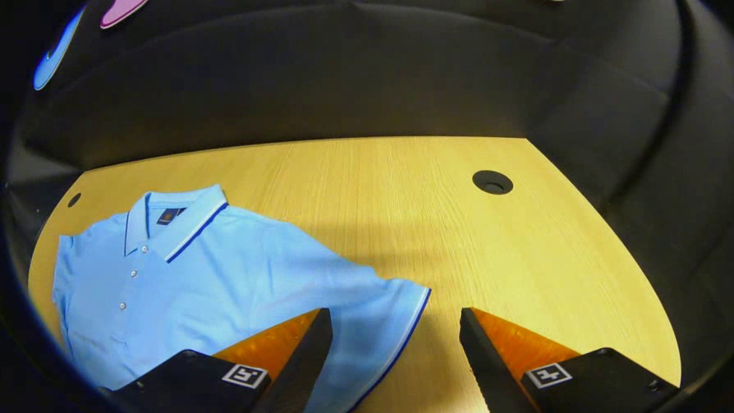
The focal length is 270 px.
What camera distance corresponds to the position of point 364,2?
22.6cm

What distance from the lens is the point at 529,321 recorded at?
164 millimetres

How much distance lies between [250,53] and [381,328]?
0.391m

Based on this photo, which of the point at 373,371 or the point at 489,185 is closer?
the point at 373,371

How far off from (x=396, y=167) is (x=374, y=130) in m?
0.109

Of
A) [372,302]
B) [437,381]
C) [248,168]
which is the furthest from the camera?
[248,168]

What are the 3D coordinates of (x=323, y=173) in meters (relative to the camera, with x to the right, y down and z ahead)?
(-0.057, -0.047, 0.331)

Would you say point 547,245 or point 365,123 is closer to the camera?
point 547,245

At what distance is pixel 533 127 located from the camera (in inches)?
14.83

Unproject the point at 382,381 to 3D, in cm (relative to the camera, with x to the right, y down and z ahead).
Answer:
(0.6, 13.8, 14.4)

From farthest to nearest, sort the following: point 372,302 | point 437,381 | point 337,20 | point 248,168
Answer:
point 248,168
point 337,20
point 372,302
point 437,381

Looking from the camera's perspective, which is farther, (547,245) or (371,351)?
(547,245)

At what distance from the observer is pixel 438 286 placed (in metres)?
0.202

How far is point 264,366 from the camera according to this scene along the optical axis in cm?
8.3

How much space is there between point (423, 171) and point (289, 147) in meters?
0.213

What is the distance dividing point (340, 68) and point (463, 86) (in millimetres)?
179

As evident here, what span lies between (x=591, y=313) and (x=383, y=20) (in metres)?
0.430

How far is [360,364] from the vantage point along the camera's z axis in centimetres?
14.9

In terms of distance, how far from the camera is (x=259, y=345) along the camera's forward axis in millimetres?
100

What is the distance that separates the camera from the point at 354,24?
252 mm

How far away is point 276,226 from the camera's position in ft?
0.860

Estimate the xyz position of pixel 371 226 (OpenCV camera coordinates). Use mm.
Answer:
(4, 22, 256)

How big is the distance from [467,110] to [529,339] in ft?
1.218
